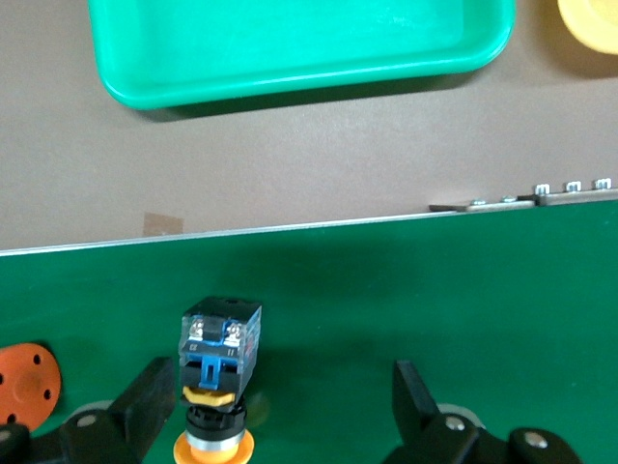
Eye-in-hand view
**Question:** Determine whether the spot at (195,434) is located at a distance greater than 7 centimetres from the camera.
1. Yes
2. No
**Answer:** 1. Yes

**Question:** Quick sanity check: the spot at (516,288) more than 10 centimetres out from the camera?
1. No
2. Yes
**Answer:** 2. Yes

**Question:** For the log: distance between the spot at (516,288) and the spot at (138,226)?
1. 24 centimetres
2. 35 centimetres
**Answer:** 1. 24 centimetres

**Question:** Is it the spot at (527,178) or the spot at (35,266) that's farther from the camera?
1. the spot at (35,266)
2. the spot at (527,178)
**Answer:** 2. the spot at (527,178)

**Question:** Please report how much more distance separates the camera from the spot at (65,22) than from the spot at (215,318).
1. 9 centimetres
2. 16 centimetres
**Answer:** 1. 9 centimetres

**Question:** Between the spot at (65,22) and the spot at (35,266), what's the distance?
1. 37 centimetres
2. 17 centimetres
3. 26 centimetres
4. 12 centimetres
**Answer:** 2. 17 centimetres

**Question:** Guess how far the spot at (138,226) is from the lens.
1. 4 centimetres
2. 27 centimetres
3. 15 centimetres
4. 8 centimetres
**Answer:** 2. 27 centimetres

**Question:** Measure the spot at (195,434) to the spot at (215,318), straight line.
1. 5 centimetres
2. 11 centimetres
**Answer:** 1. 5 centimetres

